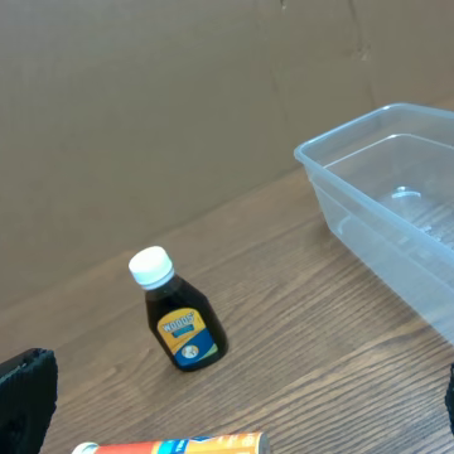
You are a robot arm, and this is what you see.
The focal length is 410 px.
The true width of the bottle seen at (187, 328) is 4.7 cm.
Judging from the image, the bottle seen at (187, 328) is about 11.2 cm long.
